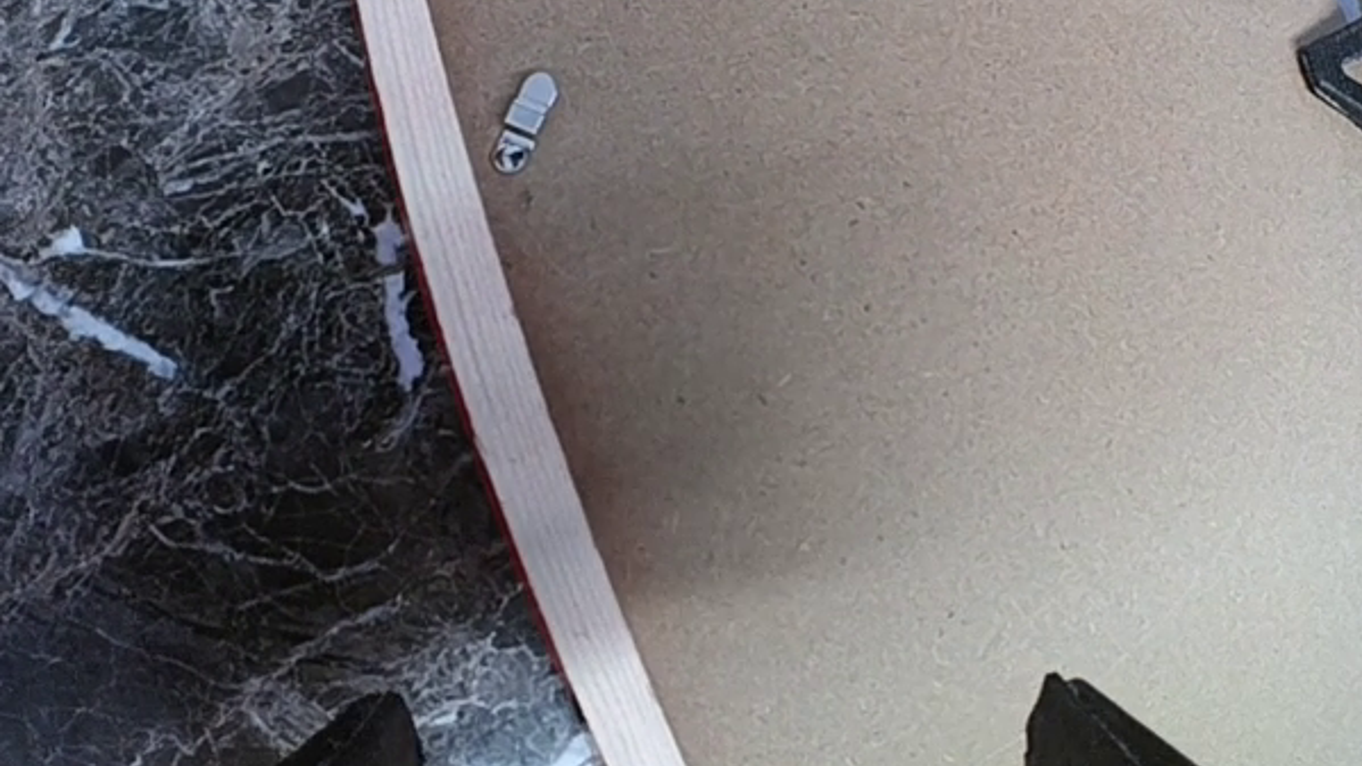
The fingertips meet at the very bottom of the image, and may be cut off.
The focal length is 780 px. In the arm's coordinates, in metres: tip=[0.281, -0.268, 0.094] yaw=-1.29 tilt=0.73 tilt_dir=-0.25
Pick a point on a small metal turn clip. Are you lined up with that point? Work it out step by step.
Small metal turn clip: pixel (526, 121)
Spot straight below the gripper: (605, 654)
Gap right in the picture: about -0.019 m
Gap up in the picture: about 0.103 m
Picture right, in the arm's axes = (cos(yaw), sin(yaw)) = (cos(-1.29), sin(-1.29)) = (0.277, -0.961)
Picture up, in the arm's axes = (-sin(yaw), cos(yaw)) = (0.961, 0.277)
Move = gap right * picture right + gap up * picture up = -0.019 * (0.277, -0.961) + 0.103 * (0.961, 0.277) = (0.094, 0.047) m
Goal = tip + move = (0.281, -0.268) + (0.094, 0.047) = (0.375, -0.221) m
Length of the move = sqrt(0.094^2 + 0.047^2) = 0.105 m
Lined up (within 0.02 m)? 0.105 >= 0.02, so no
